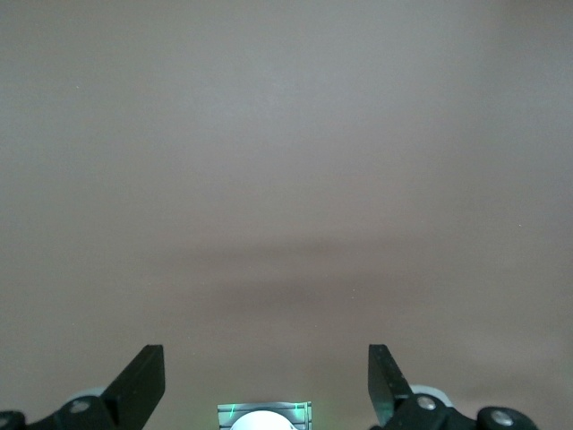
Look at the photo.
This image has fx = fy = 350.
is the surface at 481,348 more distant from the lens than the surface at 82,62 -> Yes.
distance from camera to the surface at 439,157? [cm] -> 62.7
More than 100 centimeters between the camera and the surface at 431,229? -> No.
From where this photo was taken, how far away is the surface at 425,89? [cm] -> 60.5
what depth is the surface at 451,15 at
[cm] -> 58.3
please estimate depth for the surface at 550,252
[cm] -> 66.3
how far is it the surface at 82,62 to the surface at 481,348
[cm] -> 91.9
